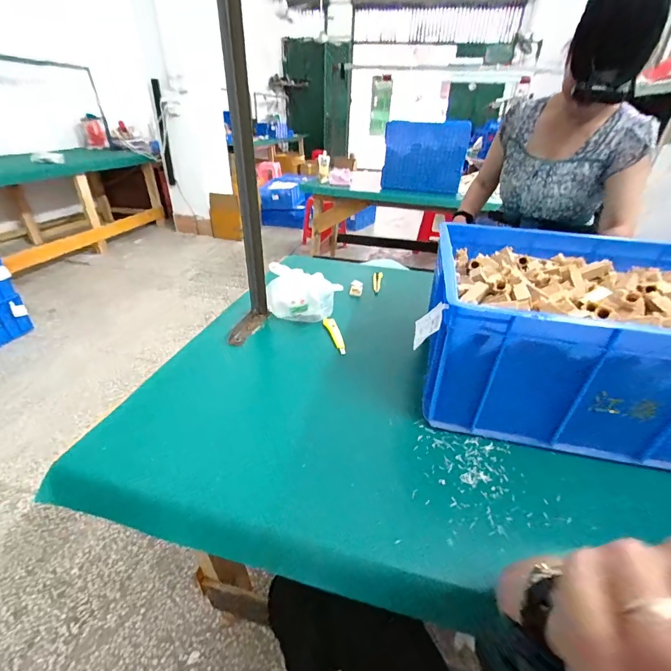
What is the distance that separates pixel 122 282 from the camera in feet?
8.180

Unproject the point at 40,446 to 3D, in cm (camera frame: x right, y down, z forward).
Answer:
(-115.5, 43.5, 136.0)

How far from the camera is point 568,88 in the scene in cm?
76.6

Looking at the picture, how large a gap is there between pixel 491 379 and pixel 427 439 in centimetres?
13.7

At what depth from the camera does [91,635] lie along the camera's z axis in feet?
2.942

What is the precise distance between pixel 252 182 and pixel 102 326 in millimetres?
1832

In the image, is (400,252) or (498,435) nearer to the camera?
(498,435)

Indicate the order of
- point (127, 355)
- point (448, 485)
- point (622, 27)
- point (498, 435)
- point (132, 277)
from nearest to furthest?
1. point (448, 485)
2. point (498, 435)
3. point (622, 27)
4. point (127, 355)
5. point (132, 277)

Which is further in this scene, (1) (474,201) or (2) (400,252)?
(2) (400,252)

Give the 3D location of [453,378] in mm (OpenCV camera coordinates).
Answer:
(179, 65, 524)

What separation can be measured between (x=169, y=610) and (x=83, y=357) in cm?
134.3

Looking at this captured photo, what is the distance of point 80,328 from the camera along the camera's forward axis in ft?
6.520

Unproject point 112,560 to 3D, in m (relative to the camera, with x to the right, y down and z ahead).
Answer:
(-0.663, 0.671, 1.036)

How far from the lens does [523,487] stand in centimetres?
48.2

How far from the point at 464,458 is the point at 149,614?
987 millimetres

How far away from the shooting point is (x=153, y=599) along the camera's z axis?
0.960m

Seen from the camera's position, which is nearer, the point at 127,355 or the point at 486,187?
the point at 486,187

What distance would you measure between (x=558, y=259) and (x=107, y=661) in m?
1.393

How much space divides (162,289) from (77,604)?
75.28 inches

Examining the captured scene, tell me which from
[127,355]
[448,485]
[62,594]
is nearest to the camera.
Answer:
[448,485]

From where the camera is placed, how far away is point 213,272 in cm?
252.9

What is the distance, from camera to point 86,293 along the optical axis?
2319 mm

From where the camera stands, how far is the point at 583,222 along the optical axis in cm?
97.3
